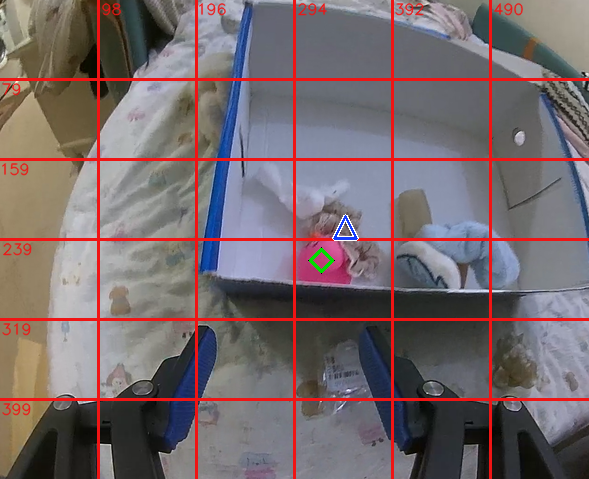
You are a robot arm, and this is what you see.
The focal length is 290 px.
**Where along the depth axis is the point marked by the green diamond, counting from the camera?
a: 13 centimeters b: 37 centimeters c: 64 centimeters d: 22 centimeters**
d: 22 centimeters

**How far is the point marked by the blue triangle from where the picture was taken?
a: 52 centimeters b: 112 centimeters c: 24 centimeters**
c: 24 centimeters

